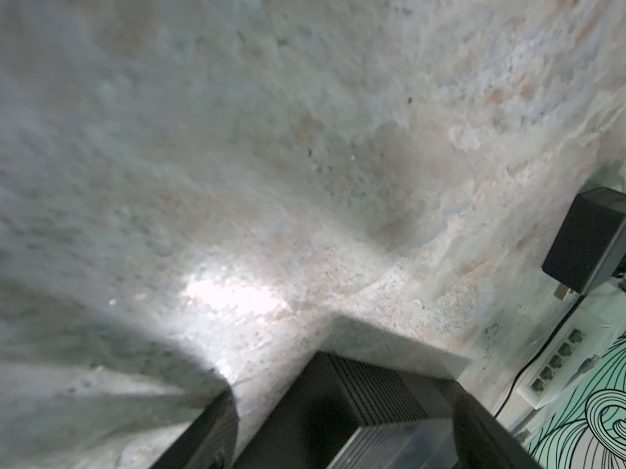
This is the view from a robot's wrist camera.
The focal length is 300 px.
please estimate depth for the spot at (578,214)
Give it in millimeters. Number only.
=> 151
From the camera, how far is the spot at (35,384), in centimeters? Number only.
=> 6.9
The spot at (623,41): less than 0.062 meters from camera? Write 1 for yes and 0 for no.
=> 0
